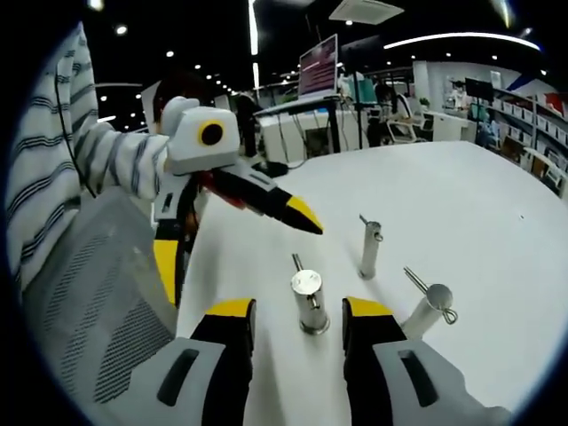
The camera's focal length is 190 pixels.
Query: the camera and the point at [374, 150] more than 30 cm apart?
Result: yes
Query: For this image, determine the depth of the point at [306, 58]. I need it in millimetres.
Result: 612 mm from the camera.
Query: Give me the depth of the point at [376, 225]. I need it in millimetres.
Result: Maybe 143 mm.
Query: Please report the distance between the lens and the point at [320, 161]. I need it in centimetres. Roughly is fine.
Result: About 49 cm from the camera.
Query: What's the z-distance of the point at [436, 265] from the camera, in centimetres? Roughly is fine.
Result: Somewhere near 16 cm.
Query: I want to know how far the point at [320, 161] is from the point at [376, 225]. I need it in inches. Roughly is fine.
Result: Estimated: 15 in.
